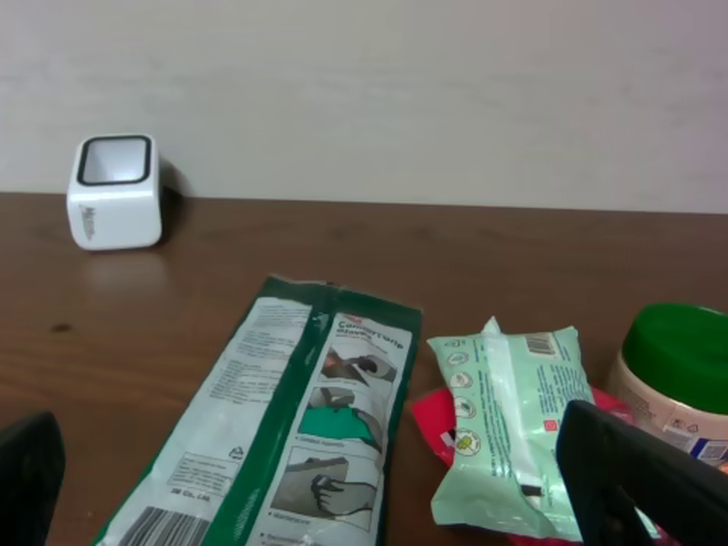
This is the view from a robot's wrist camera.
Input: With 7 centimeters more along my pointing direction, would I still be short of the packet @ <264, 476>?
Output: yes
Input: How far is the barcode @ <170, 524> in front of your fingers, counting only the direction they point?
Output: 9.5 centimeters
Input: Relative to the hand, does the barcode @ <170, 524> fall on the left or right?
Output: left
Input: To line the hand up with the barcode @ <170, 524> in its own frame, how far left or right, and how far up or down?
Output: 6.5 centimeters left; 14.2 centimeters down
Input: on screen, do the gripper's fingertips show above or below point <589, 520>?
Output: above
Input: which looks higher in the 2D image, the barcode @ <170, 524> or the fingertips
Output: the fingertips
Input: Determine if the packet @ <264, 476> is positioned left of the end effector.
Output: yes
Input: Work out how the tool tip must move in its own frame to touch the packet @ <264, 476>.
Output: 2.0 centimeters left; 13.7 centimeters down; 12.0 centimeters forward
